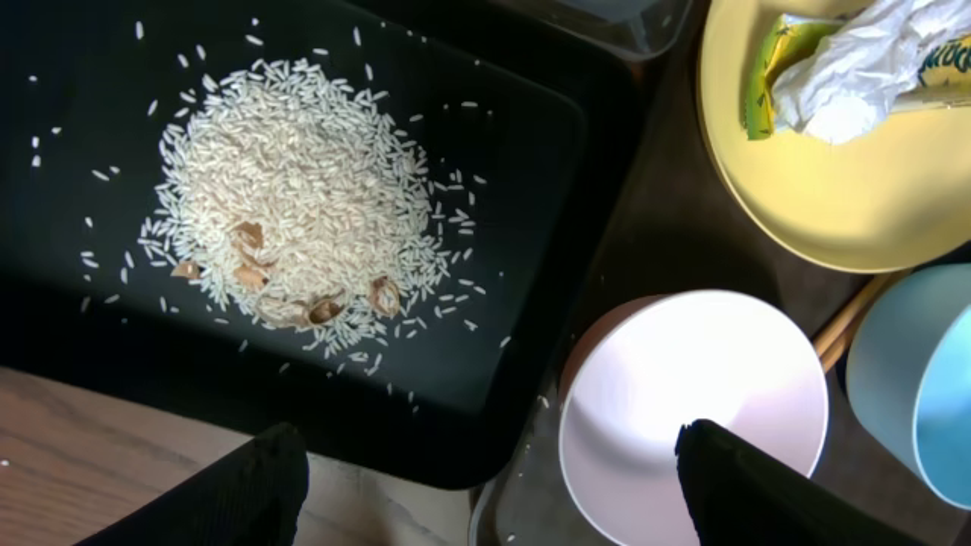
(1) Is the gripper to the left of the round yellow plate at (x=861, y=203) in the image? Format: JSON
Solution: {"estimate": true}
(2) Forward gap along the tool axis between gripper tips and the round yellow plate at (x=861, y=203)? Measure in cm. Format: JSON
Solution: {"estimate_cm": 16.7}
